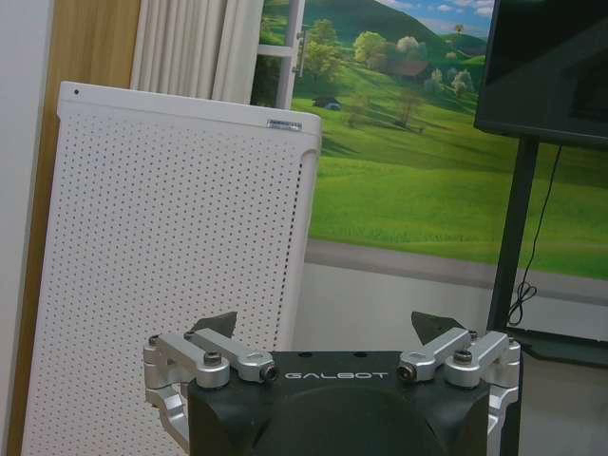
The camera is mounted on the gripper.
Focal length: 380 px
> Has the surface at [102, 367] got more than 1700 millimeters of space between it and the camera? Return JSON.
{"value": false}
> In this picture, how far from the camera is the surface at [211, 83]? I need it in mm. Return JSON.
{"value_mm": 1160}
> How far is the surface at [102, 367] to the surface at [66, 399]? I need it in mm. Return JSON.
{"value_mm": 115}
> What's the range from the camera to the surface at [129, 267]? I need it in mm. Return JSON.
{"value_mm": 802}
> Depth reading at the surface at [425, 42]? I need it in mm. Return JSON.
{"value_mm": 1239}
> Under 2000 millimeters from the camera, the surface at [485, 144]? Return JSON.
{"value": true}
